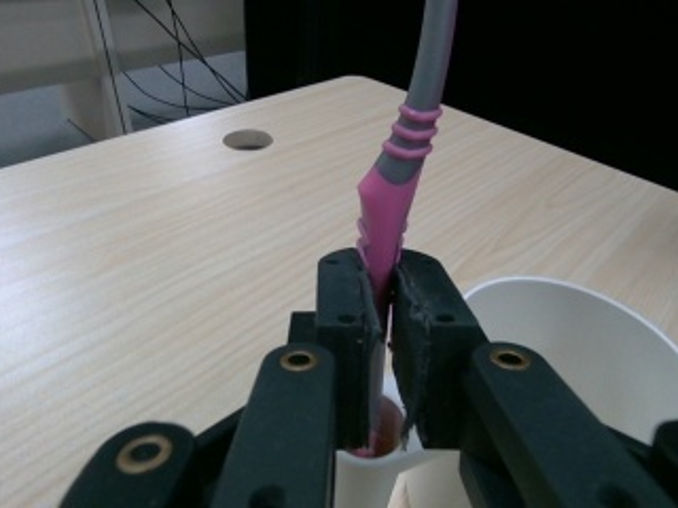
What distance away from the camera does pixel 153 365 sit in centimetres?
24.4

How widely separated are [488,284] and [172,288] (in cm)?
20.3

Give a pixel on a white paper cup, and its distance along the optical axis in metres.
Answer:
(585, 350), 0.173 metres

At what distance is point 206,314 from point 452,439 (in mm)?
218

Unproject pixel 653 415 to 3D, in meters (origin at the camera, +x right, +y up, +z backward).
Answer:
(0.104, -0.054, -0.150)

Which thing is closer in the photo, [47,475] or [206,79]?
[47,475]

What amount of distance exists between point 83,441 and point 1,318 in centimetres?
10.5

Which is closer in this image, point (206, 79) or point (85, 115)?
point (85, 115)

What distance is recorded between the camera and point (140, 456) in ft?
0.186

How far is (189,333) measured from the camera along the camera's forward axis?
26.2 centimetres

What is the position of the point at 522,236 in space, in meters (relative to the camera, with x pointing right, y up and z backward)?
(0.146, 0.014, -0.365)

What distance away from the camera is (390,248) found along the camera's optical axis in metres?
0.094

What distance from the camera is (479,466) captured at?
72 mm

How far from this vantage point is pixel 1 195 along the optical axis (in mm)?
357

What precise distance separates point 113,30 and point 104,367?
1.531 m

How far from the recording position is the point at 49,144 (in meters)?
1.804

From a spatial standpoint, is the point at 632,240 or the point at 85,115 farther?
the point at 85,115

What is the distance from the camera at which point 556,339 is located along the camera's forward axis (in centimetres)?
17.8
